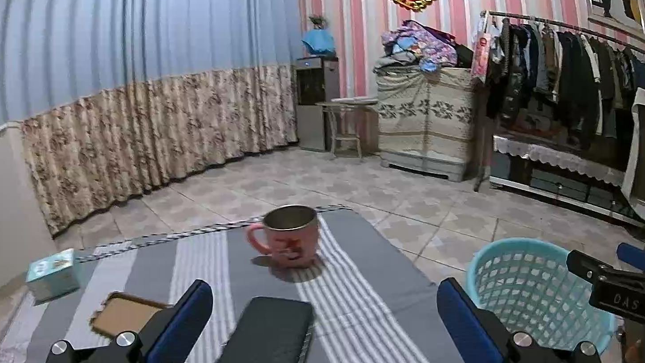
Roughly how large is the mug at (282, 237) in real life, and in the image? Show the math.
Actual size ≈ 9.1 cm
Opposite edges: (282, 206), (282, 268)
Size in the image = 268 − 206 = 62 px
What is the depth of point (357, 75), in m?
2.628
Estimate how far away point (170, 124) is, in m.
2.055
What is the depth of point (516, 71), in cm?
128.4
